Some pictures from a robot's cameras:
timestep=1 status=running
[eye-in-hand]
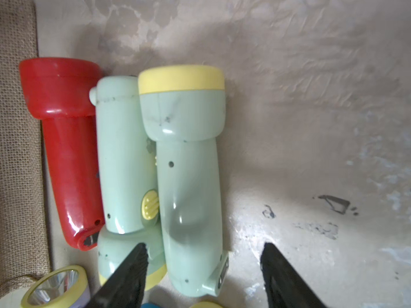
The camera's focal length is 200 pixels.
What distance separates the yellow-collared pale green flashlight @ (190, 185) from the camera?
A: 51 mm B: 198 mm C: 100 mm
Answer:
C
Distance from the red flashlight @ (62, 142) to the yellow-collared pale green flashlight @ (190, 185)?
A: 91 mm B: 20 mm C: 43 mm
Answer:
A
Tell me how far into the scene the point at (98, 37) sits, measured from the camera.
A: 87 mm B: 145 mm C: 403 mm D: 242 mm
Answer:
B
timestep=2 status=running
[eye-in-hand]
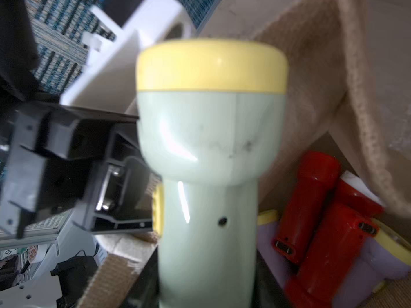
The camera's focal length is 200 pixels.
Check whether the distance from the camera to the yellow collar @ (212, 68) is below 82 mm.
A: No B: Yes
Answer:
B
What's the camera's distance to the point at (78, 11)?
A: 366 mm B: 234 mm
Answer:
A
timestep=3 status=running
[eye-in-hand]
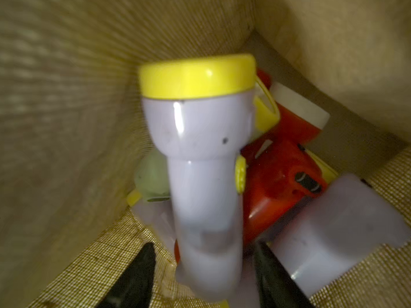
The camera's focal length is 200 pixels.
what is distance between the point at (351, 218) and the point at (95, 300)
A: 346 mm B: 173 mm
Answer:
B
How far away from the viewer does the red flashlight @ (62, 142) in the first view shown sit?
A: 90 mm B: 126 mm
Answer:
B
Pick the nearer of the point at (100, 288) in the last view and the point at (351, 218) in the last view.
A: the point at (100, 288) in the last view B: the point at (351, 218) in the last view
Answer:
B
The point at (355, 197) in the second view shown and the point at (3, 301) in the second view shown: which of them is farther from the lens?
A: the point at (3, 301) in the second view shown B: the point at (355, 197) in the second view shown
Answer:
A
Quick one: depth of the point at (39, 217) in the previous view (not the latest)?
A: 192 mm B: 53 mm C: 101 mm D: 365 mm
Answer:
C
